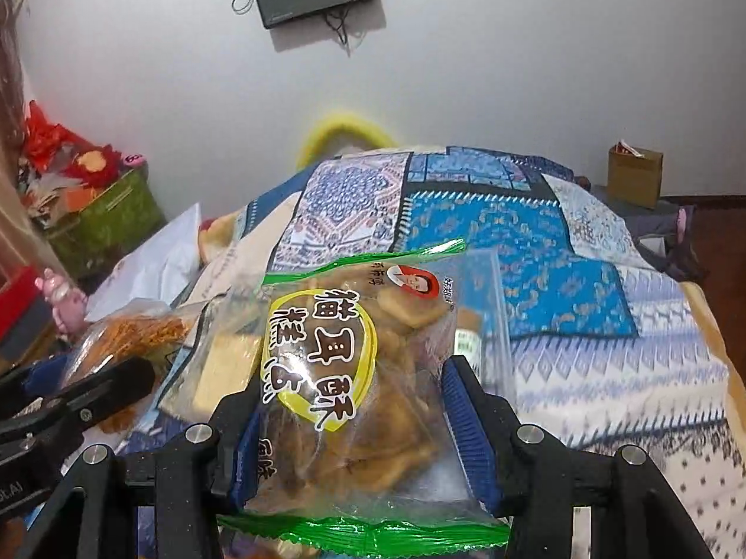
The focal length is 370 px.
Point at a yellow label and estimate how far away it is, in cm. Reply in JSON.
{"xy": [347, 367], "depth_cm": 8.6}
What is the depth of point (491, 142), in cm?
126.9
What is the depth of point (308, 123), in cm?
132.3
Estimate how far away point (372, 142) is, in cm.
132.6
